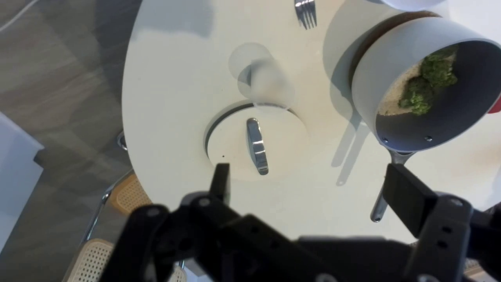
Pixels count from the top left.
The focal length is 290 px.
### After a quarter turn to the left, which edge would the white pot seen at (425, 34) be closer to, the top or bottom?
top

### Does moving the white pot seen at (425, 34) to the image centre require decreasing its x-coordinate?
yes

